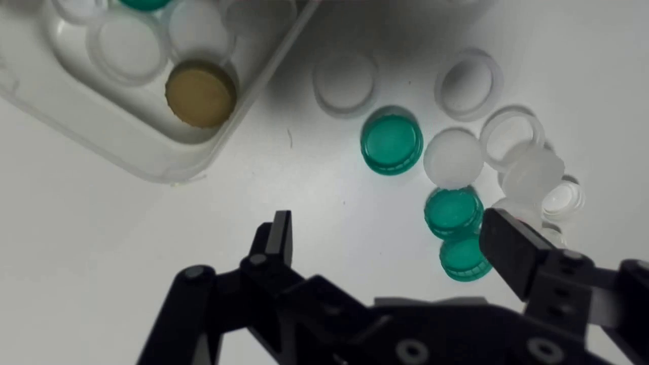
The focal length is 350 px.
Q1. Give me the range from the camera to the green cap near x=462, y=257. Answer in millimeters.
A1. 268

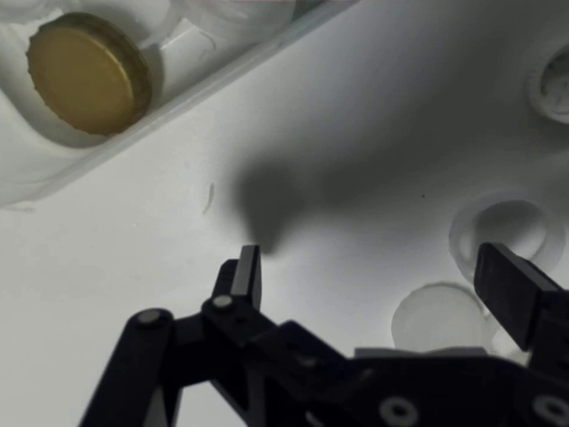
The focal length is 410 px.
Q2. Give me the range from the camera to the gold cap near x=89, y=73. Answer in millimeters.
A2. 132

